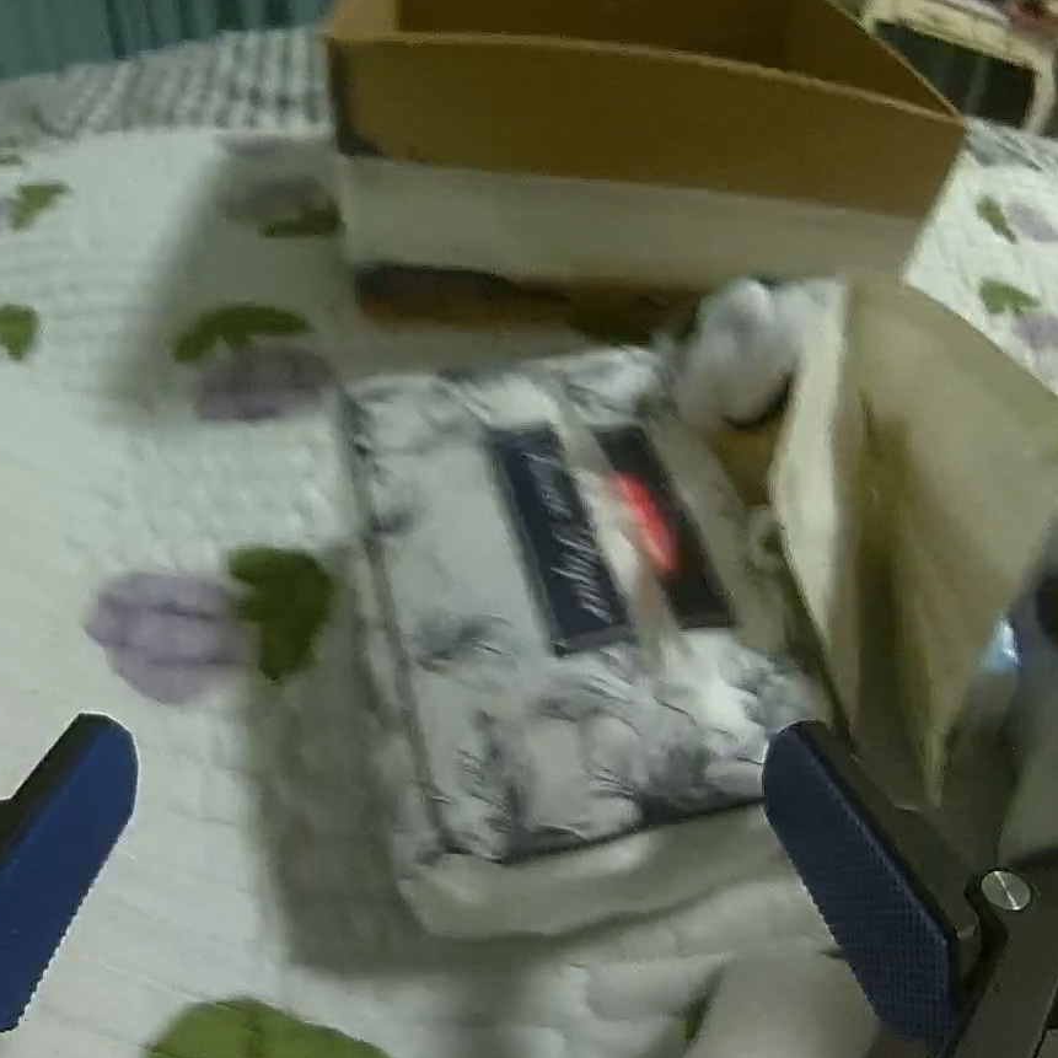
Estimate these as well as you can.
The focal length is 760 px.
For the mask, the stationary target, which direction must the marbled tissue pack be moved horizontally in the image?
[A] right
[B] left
A
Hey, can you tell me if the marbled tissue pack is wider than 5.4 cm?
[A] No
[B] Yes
B
